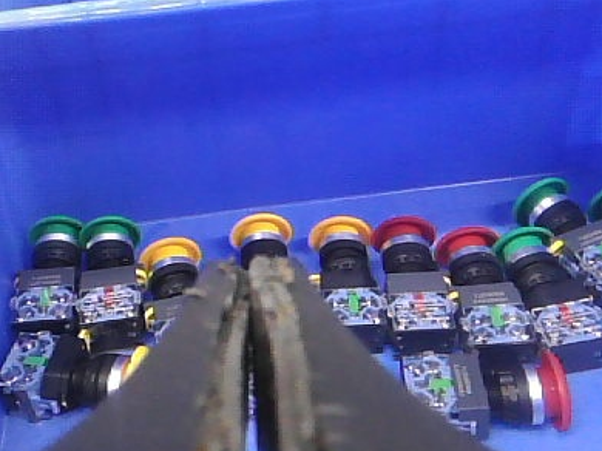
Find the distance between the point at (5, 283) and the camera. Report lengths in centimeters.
About 42.0 cm.
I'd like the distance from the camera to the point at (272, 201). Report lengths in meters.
0.503 m.
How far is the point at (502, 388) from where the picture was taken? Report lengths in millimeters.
Roughly 392 mm from the viewpoint.
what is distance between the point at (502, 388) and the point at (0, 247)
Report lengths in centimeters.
Estimated: 27.4 cm.
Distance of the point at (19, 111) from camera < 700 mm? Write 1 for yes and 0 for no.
1
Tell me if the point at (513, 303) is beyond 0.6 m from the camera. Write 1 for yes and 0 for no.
0
